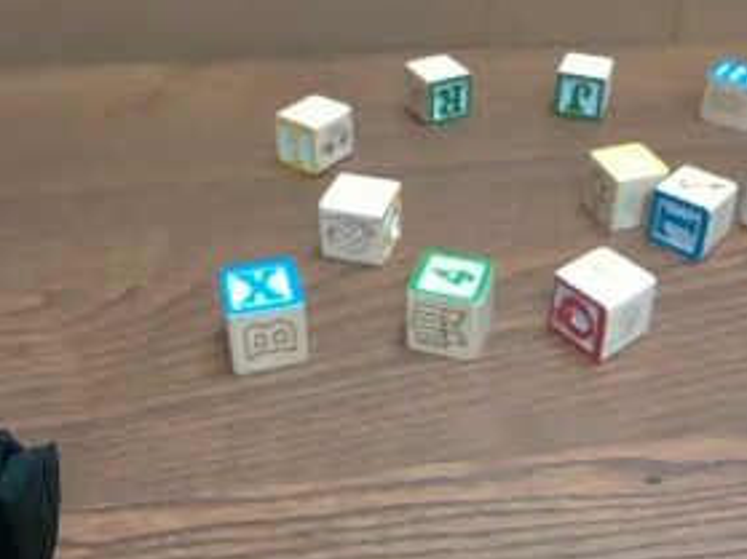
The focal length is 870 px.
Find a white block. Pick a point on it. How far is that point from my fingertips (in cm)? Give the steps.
Where the fingertips would meet: at (441, 481), depth ≈ 9.5 cm
White block: at (360, 199), depth ≈ 40.1 cm
Ahead = object depth - fingertip depth = 40.1 - 9.5 = 30.6 cm
Right of the fingertips ≈ -4.0 cm
Down from the fingertips ≈ -2.2 cm
Total distance = sqrt(ahead^2 + right^2 + down^2) = sqrt(30.6^2 + (-4.0)^2 + (-2.2)^2) = 30.9 cm
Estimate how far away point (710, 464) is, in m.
0.312
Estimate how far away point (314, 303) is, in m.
0.383
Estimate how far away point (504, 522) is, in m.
0.288
